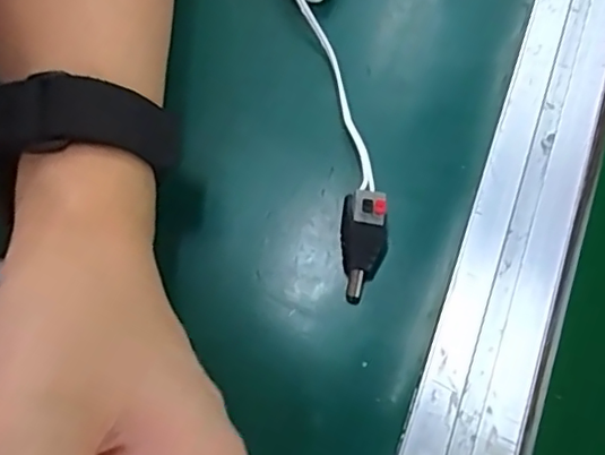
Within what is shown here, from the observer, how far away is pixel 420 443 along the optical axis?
229mm

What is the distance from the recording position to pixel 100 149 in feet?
0.684

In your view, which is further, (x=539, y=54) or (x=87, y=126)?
(x=539, y=54)

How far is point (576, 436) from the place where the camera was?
2.868ft

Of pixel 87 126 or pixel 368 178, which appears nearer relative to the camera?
pixel 87 126

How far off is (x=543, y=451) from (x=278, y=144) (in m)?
0.783

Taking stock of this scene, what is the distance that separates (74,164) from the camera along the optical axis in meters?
0.205

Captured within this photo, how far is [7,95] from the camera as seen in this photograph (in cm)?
21.2

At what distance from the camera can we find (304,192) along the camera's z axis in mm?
268

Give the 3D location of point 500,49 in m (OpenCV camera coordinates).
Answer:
(0.086, -0.077, 0.268)

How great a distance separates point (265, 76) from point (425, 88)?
6.9 cm

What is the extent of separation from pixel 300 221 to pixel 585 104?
0.131m

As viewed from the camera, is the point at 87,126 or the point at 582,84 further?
the point at 582,84

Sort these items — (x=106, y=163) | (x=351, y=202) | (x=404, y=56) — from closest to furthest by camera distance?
(x=106, y=163), (x=351, y=202), (x=404, y=56)

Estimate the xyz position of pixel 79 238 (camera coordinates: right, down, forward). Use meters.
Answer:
(-0.064, 0.003, 0.198)

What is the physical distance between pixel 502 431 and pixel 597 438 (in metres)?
0.740

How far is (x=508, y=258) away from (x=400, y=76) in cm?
8.9

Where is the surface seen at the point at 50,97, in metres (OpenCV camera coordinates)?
(-0.078, -0.041, 0.210)

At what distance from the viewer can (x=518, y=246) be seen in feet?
0.831

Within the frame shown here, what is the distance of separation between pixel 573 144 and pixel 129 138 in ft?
0.566

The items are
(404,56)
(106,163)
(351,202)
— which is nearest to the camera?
(106,163)

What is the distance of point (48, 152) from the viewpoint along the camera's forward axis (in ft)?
0.681

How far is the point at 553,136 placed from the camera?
10.23 inches
